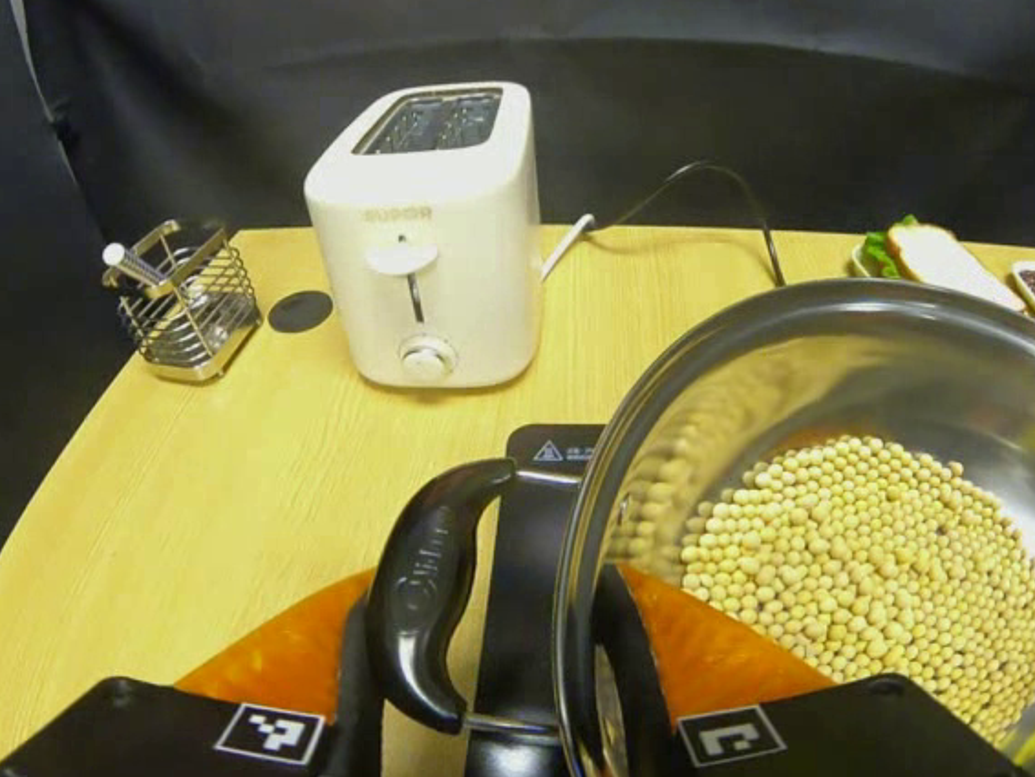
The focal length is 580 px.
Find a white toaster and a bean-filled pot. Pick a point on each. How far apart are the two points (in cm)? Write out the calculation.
White toaster: at (423, 191), depth ~ 27.0 cm
Bean-filled pot: at (878, 478), depth ~ 20.7 cm
Gap across the image ~ 24.7 cm
Depth gap = 27.0 - 20.7 = 6.3 cm
Total distance = sqrt(gap across the image**2 + depth gap**2) = sqrt(24.7**2 + 6.3**2) = 25.5 cm
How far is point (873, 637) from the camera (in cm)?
14.9
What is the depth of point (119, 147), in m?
0.520
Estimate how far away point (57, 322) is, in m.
0.525
